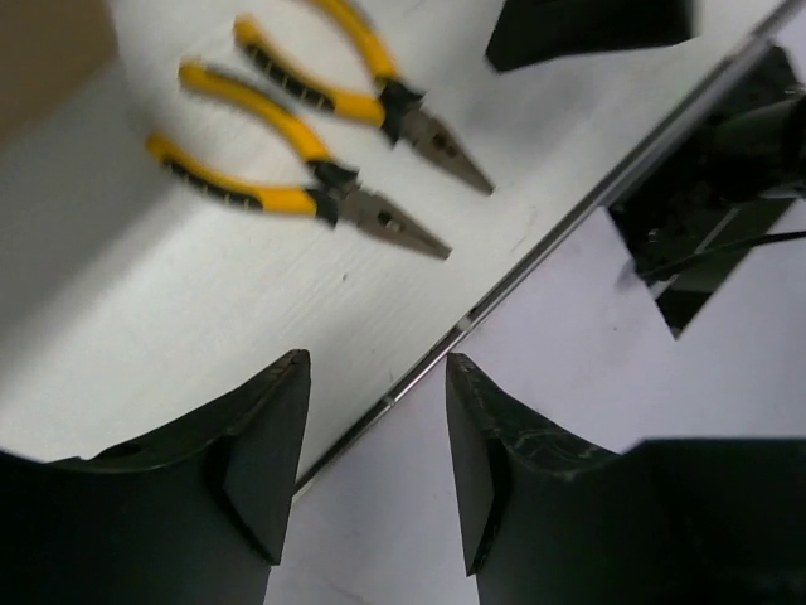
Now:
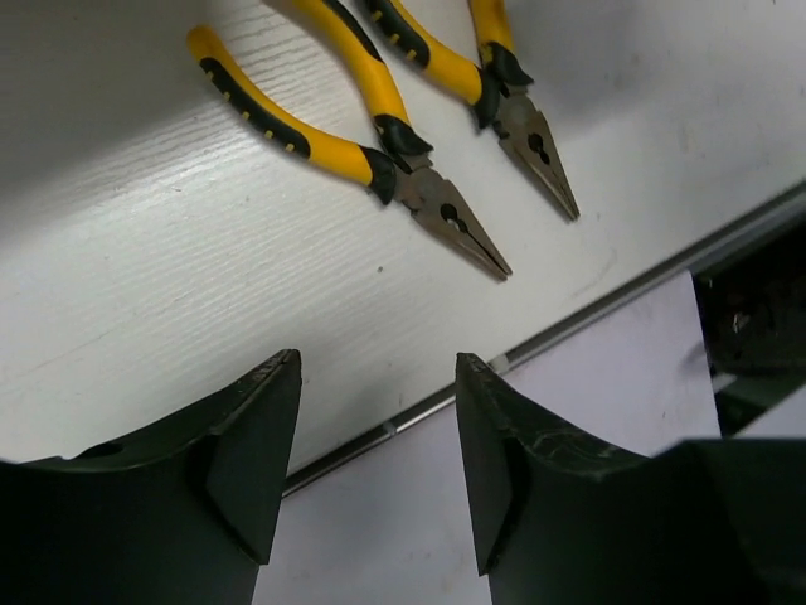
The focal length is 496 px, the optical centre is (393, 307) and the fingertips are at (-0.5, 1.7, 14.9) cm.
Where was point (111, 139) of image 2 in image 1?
[108, 237]
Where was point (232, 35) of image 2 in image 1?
[177, 130]
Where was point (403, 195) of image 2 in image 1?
[346, 214]
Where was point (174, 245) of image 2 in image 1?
[180, 304]
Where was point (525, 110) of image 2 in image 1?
[424, 119]
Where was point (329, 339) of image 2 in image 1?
[320, 343]
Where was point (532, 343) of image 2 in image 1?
[486, 301]
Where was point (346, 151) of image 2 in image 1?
[290, 194]
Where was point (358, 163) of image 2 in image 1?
[302, 200]
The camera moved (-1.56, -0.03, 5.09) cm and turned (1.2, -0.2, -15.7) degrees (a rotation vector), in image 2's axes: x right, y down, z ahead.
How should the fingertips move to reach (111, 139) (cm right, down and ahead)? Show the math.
Match in image 1: (108, 237)
Lens distortion: small
Corrected for the turn = (108, 237) rotated by (-1.2, 0.2, 15.7) degrees = (139, 174)
Parallax in y = 174 - 139 = 35 px
Pixels from centre = 174 - 307 = -133 px
Depth = (focal length * move down - pixels from centre * move ahead) / parallax = (496 * (-0.03) - (-133) * 5.09) / 35 = (-14.88 - (-676.97)) / 35 = 662.09 / 35 = 18.9 cm
Right of the camera ~ -10.9 cm
Down from the camera ~ -6.5 cm
Offset = (right, down, depth) - fingertips = (-10.9, -6.5, 18.9) - (-0.5, 1.7, 14.9) = (-10.4, -8.2, 4.0) cm
Would the fingertips close on that exact spot? no
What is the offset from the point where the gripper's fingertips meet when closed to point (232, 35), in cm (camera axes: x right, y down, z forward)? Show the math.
Match in image 1: (177, 130)
Lens distortion: small
Corrected for the turn = (177, 130) rotated by (-1.2, 0.2, 15.7) degrees = (235, 91)
Parallax in y = 91 - 35 = 56 px
Pixels from centre = 91 - 307 = -216 px
Depth = (focal length * move down - pixels from centre * move ahead) / parallax = (496 * (-0.03) - (-216) * 5.09) / 56 = (-14.88 - (-1099.44)) / 56 = 1084.56 / 56 = 19.4 cm
Right of the camera = (x - centre x) * depth / focal length = (232 - 393) * 19.4 / 496 = -6.3 cm
Down from the camera = (y - centre y) * depth / focal length = (35 - 307) * 19.4 / 496 = -10.6 cm
Offset = (right, down, depth) - fingertips = (-6.3, -10.6, 19.4) - (-0.5, 1.7, 14.9) = (-5.8, -12.3, 4.5) cm
Would the fingertips close on that exact spot? no
